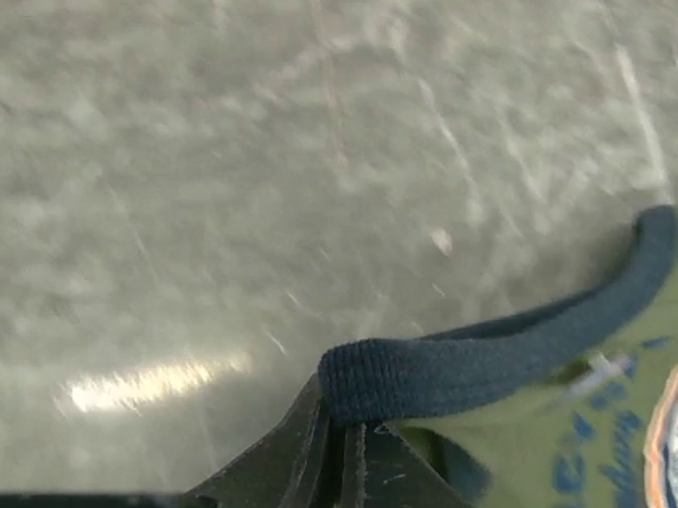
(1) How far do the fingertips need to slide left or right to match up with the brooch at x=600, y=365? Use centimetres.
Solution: 12.1 cm to the right, approximately.
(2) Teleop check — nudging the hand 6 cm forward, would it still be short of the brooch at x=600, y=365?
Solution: Yes.
